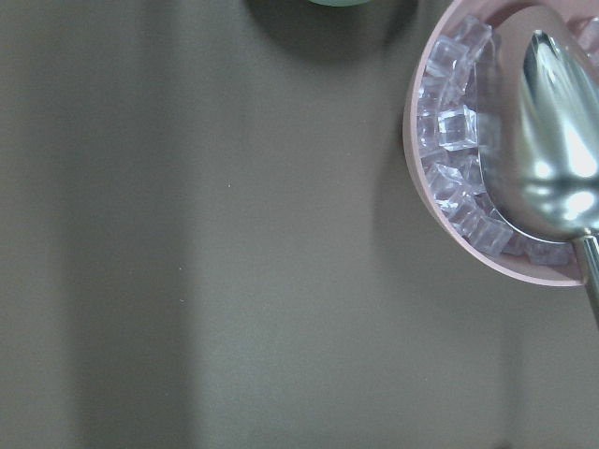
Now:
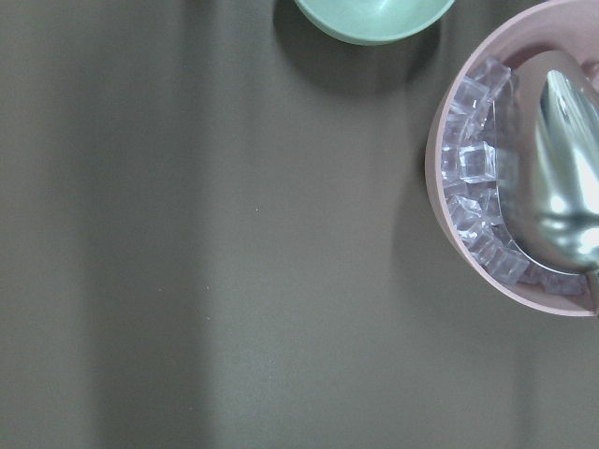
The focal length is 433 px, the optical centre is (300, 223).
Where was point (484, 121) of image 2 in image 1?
[465, 85]
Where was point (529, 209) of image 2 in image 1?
[512, 175]
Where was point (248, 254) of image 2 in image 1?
[223, 233]
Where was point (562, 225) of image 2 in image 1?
[547, 191]
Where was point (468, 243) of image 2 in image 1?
[448, 213]
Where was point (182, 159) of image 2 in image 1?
[149, 134]
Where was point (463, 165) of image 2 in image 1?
[443, 131]
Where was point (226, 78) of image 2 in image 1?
[193, 46]
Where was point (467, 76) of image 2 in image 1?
[446, 35]
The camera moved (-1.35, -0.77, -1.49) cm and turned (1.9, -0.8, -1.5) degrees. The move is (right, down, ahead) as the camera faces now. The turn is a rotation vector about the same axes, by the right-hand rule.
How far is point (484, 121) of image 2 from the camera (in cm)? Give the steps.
Same point in image 1: (465, 85)
Lens distortion: small
With the camera's turn undone = (465, 85) rotated by (-1.9, 0.8, 1.5) degrees = (474, 104)
Parallax in y = 104 − 121 = -17 px
Pixels from centre = 104 − 223 = -119 px
Depth = (focal length × move down − pixels from centre × move ahead) / parallax = (433 × (-0.77) − (-119) × (-1.49)) / (-17) = (-333.41 − 177.31) / (-17) = -510.72 / (-17) = 30.0 cm
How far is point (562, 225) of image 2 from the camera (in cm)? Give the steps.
Same point in image 1: (547, 191)
Lens distortion: small
With the camera's turn undone = (547, 191) rotated by (-1.9, 0.8, 1.5) degrees = (555, 212)
Parallax in y = 212 − 225 = -13 px
Pixels from centre = 212 − 223 = -11 px
Depth = (focal length × move down − pixels from centre × move ahead) / parallax = (433 × (-0.77) − (-11) × (-1.49)) / (-13) = (-333.41 − 16.39) / (-13) = -349.8 / (-13) = 26.9 cm
